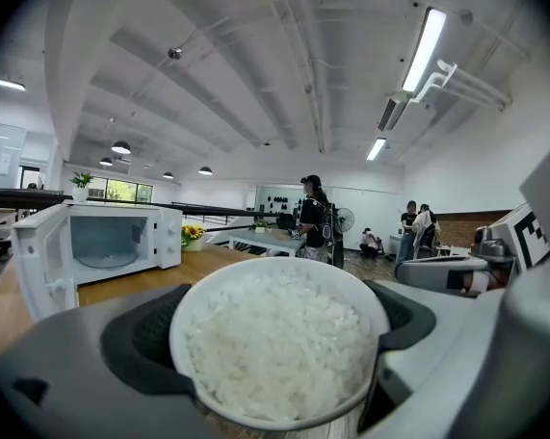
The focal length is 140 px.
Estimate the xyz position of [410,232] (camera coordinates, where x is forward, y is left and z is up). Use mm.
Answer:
(2409, -2886, -288)

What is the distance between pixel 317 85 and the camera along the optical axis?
1.895 metres

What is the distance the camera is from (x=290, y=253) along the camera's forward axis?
1349 millimetres

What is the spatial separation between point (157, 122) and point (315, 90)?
14.756 feet

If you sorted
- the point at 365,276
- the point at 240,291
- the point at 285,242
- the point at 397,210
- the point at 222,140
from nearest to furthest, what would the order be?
the point at 240,291 → the point at 285,242 → the point at 365,276 → the point at 397,210 → the point at 222,140

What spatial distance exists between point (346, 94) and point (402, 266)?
332.8 cm

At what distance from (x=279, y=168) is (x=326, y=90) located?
3.245 m

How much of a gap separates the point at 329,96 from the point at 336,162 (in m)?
2.480

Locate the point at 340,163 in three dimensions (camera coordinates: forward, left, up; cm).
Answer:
(439.5, -216.8, 187.9)

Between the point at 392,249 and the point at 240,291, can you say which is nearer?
the point at 240,291

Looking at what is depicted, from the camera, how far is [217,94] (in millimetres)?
2700

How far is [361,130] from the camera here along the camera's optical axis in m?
3.036

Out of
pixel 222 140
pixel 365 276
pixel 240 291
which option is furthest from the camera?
pixel 222 140

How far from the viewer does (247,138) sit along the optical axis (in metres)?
4.581

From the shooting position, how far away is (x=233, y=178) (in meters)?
5.654

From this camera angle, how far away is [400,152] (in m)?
3.202

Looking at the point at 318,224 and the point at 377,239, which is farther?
the point at 377,239

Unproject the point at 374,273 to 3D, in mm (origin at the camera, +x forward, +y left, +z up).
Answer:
(2681, -2141, -1193)

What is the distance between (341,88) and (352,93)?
0.893 ft

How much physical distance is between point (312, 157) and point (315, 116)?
1.969 meters

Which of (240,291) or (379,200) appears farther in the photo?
(379,200)

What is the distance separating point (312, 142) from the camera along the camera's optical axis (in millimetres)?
4395

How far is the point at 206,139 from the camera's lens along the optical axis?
4441mm
